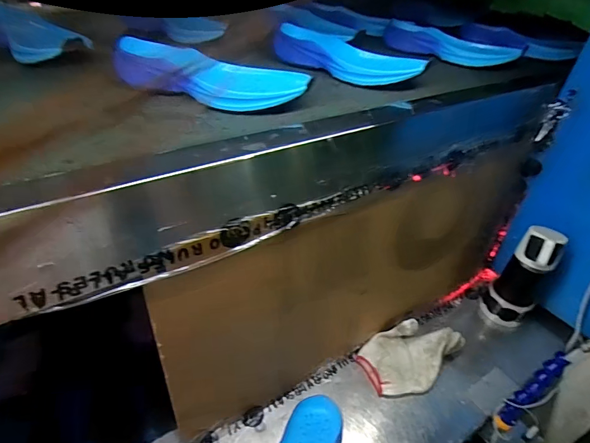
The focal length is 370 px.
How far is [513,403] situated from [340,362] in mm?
256

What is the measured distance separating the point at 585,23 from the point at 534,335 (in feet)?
1.825

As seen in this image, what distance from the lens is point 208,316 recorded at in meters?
0.391

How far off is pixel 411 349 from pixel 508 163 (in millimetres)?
362

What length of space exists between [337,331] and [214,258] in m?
0.307

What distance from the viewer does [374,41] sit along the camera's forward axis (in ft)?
2.341

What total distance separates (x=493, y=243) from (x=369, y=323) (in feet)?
1.083

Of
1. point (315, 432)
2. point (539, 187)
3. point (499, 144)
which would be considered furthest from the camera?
point (539, 187)

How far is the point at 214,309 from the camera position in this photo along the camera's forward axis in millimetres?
391

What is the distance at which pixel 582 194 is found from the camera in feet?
2.049

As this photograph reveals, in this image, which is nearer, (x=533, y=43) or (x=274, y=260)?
(x=274, y=260)

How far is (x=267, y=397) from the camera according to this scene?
563 mm

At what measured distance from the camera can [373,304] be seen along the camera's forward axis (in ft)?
2.004

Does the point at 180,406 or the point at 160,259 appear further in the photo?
the point at 180,406

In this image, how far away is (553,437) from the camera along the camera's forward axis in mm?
791

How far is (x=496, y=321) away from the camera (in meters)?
0.731

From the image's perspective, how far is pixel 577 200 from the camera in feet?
2.073

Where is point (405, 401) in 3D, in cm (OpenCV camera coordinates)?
(17.4, 28.3, 58.5)

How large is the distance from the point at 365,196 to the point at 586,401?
0.673 m

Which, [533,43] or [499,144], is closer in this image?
[499,144]

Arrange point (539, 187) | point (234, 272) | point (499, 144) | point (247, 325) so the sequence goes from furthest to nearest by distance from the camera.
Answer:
point (539, 187)
point (499, 144)
point (247, 325)
point (234, 272)

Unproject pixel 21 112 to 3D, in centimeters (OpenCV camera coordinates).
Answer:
(-30.6, -12.2, 41.7)

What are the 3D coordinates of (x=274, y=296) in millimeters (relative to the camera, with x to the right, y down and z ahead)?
(-25, 90, 448)
